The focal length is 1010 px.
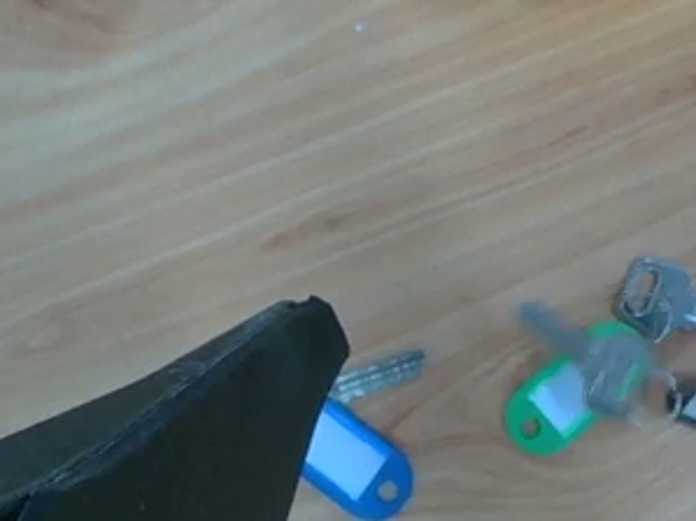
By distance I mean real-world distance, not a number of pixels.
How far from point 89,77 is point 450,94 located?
11.2cm

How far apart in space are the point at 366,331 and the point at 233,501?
193mm

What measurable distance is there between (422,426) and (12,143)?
15.3 cm

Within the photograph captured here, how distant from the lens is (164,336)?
0.323 m

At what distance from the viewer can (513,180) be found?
32.0 cm

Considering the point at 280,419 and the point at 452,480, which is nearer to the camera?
the point at 280,419

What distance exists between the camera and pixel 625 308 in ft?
0.995

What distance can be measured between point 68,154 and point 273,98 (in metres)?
0.063

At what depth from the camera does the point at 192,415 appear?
0.366 feet

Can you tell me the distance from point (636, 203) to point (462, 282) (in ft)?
0.201

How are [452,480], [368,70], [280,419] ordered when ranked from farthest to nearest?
1. [368,70]
2. [452,480]
3. [280,419]

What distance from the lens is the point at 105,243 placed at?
33.1cm

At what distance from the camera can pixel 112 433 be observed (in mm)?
103

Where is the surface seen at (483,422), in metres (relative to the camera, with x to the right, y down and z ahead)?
(0.041, 0.049, 0.305)

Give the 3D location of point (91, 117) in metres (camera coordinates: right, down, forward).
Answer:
(-0.076, -0.045, 0.341)

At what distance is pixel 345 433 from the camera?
305mm

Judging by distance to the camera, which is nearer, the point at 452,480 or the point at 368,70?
the point at 452,480

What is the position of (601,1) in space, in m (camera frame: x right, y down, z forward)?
(0.085, -0.088, 0.329)

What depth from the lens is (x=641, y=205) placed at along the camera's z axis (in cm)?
31.3

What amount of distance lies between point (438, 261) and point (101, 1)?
0.455ft

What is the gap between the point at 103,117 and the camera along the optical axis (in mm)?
341

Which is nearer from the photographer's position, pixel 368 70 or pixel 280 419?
pixel 280 419

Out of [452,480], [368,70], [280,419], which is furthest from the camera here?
[368,70]
